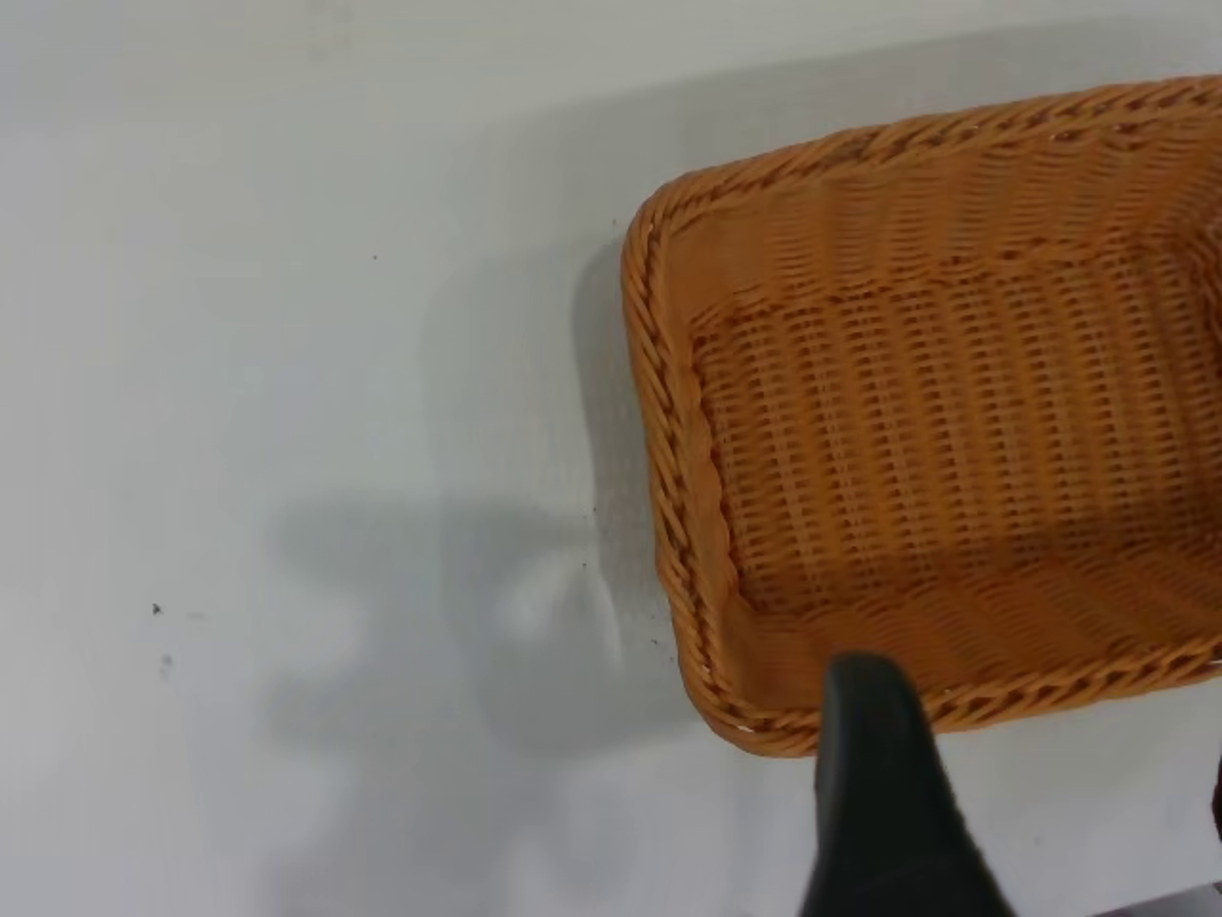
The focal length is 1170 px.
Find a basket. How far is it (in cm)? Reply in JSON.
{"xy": [927, 363], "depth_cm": 48.2}
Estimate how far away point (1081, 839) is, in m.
0.490
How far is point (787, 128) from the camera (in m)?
0.497
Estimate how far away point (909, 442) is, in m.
0.478
